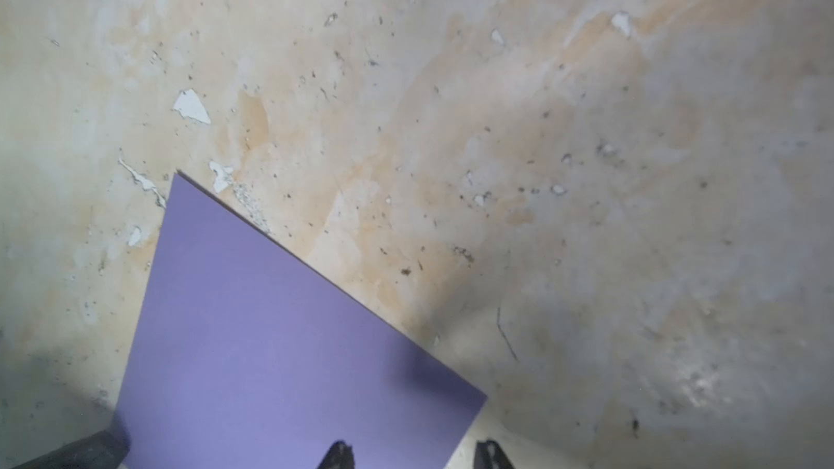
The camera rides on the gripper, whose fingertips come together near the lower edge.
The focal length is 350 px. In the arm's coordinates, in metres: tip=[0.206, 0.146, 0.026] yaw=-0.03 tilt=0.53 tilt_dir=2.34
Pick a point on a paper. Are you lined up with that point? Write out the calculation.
Paper: at (268, 357)
Spot straight below the gripper: (429, 421)
Offset right in the picture ~ -0.067 m
Offset up in the picture ~ 0.011 m
Picture right, in the arm's axes = (cos(yaw), sin(yaw)) = (cos(-0.03), sin(-0.03)) = (1.000, -0.030)
Picture up, in the arm's axes = (-sin(yaw), cos(yaw)) = (0.030, 1.000)
Move = offset right * picture right + offset up * picture up = -0.067 * (1.000, -0.030) + 0.011 * (0.030, 1.000) = (-0.067, 0.013) m
Target = tip + move = (0.206, 0.146) + (-0.067, 0.013) = (0.139, 0.159) m
Length of the move = sqrt((-0.067)**2 + 0.013**2) = 0.068 m
Lined up (within 0.02 m)? 0.068 >= 0.02, so no
